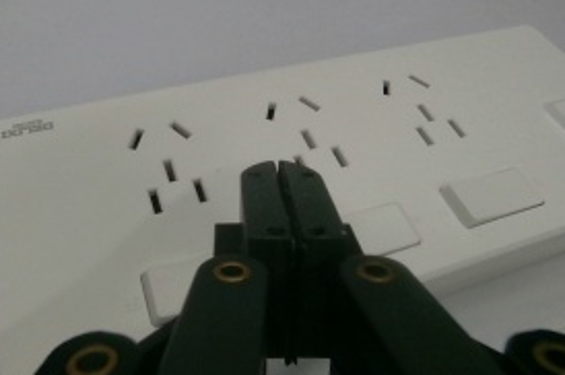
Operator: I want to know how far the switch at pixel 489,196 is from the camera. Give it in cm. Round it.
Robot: 13 centimeters
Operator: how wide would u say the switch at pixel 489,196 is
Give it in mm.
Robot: 13 millimeters
